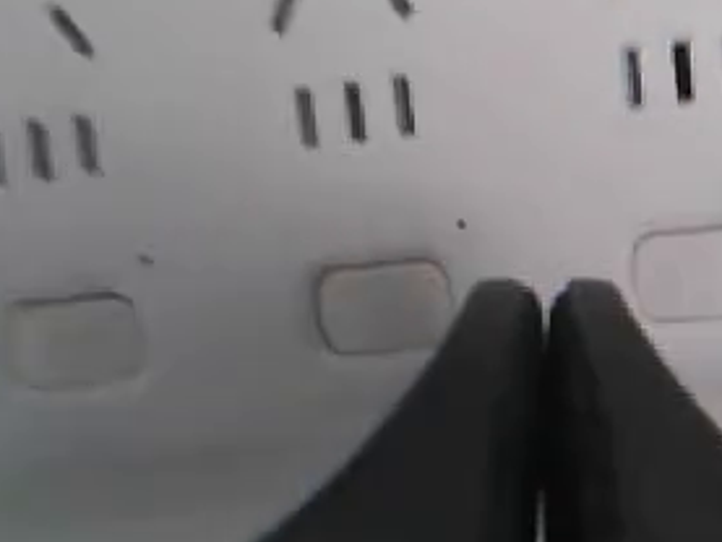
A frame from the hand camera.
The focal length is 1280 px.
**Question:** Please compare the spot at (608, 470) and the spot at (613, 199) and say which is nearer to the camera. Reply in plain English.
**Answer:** The closer one is the spot at (608, 470).

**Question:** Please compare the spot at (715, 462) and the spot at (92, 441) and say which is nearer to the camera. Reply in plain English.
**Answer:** The closer one is the spot at (715, 462).

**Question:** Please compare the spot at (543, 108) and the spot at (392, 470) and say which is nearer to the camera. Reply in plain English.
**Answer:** The closer one is the spot at (392, 470).

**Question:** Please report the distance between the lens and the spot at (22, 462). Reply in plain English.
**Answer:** About 0.192 m from the camera.

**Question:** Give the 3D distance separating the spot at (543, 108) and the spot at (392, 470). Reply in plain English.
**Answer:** That's roughly 0.089 m.

